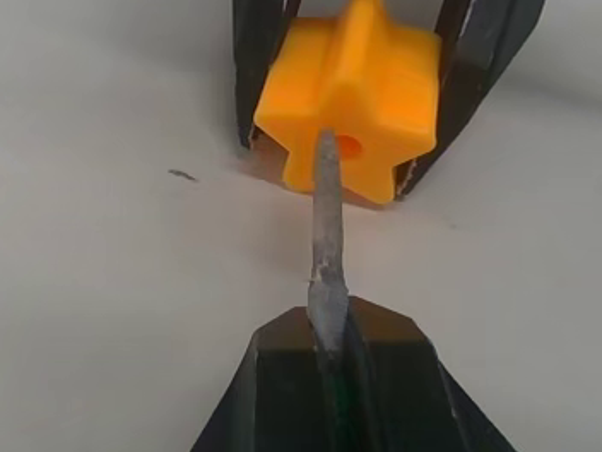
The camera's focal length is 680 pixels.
Is the point at column 101, row 387 nearer to the camera than the point at column 173, row 208, or the other way round?
Answer:
the point at column 101, row 387
Estimate depth: the point at column 165, row 220. [centimeters] Round it.
Answer:
13 centimeters
Please estimate how far the point at column 173, row 208 lies from the point at column 288, row 127. [centimeters] Round it.
Answer:
3 centimeters
What distance separates the point at column 288, row 127 from the camera in centimeters? Round it.
Answer:
13 centimeters
How far into the scene is the point at column 336, row 28, counting from the camera in centimeters? Round it.
Answer:
14 centimeters
Estimate the real-world distance between the point at column 336, row 28 and the point at column 508, row 238. [centimeters] Round it.
Answer:
6 centimeters
How far from the point at column 101, row 387 is the point at column 165, row 220 in centimeters? Round it.
Answer:
4 centimeters
What's the depth of the point at column 175, row 250 in this frame in centimeters? Round it.
Answer:
13 centimeters
